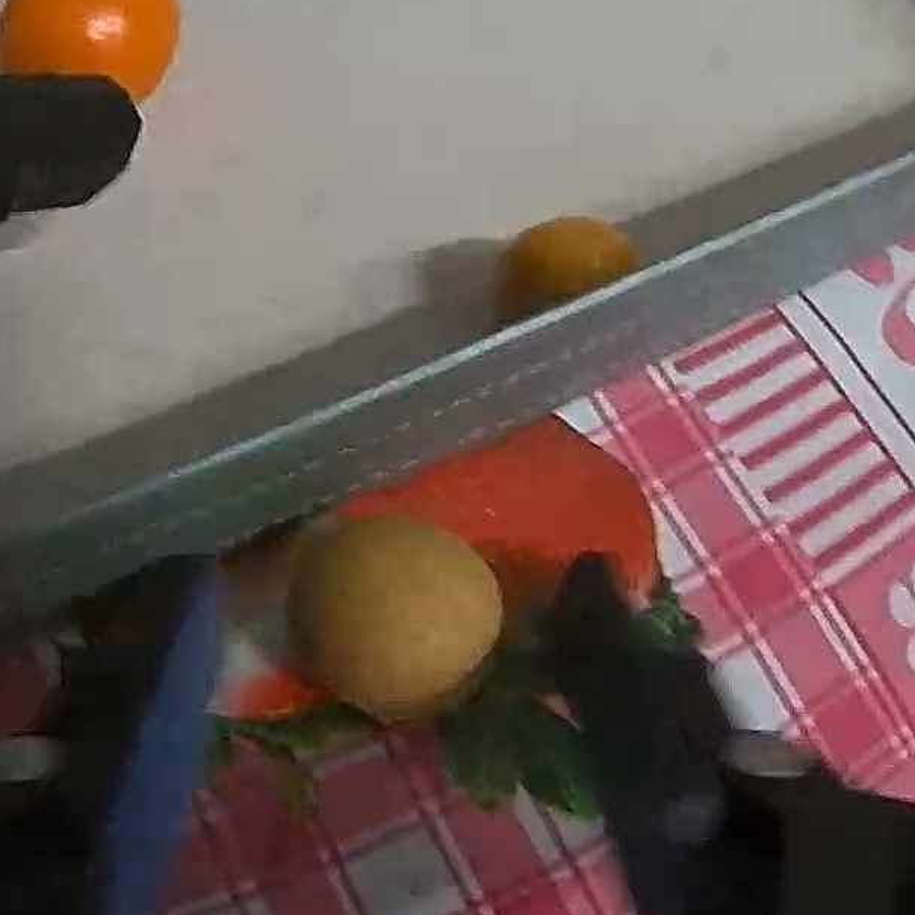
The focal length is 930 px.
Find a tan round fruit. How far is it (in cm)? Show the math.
Pixel: (397, 613)
Opposite edges: (298, 568), (485, 661)
Apparent span = √((485 − 298)² + (661 − 568)²) = 209 px
Actual span ≈ 2.6 cm
Depth = focal length × actual span ÷ apparent span = 930 × 2.6 ÷ 209 = 11.6 cm
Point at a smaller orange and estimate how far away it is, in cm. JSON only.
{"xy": [94, 6], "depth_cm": 15.1}
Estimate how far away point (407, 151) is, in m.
0.171
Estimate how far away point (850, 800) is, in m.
0.067
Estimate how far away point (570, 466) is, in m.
0.140
